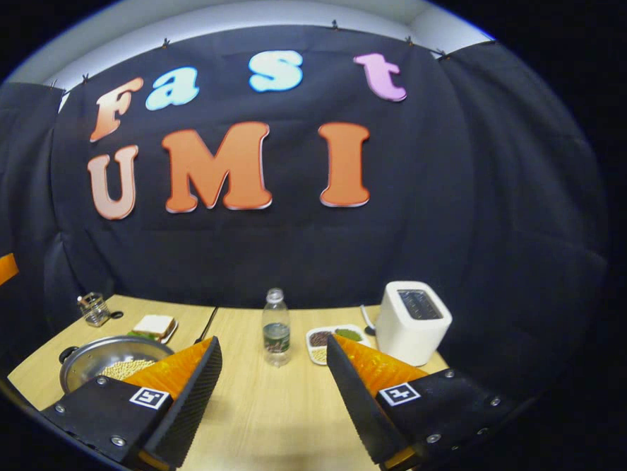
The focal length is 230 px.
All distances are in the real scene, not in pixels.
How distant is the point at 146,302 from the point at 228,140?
69.1 centimetres

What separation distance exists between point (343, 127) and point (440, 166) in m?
0.345

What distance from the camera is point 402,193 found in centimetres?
67.0

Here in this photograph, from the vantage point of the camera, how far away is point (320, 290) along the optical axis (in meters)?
0.757

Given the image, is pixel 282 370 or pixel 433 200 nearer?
pixel 282 370

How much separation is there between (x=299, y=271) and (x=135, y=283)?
637 mm

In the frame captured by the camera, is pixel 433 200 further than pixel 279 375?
Yes

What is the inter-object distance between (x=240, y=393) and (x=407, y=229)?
2.280ft

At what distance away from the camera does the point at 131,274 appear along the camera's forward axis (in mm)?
636

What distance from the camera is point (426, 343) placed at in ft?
1.234

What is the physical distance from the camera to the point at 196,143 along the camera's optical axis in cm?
55.4

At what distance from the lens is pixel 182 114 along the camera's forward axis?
1.698 ft

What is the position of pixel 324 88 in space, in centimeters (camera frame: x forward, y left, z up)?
(53.0, -5.7, 48.3)

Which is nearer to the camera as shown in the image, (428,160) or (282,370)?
(282,370)

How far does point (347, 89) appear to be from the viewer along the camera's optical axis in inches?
20.91

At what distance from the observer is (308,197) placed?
662 millimetres

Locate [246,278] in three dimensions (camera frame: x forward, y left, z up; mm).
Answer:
(713, 218, -164)
